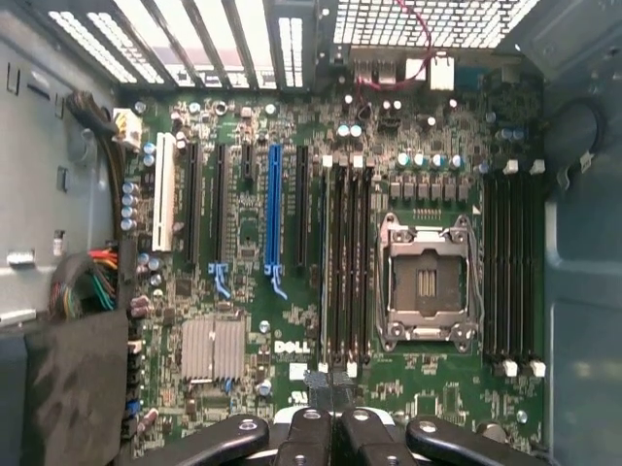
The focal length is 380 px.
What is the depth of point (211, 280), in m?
0.290
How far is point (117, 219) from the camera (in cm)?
29.1
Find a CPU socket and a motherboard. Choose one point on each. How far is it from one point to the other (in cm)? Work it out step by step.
CPU socket: at (424, 267), depth ≈ 29.0 cm
Motherboard: at (351, 230), depth ≈ 29.2 cm
Offset across the image ≈ 6.2 cm
Depth offset = 29.2 - 29.0 = 0.2 cm
Distance = √(offset across the image² + depth offset²) = √(6.2² + 0.2²) = 6.2 cm
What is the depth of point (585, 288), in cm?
25.3
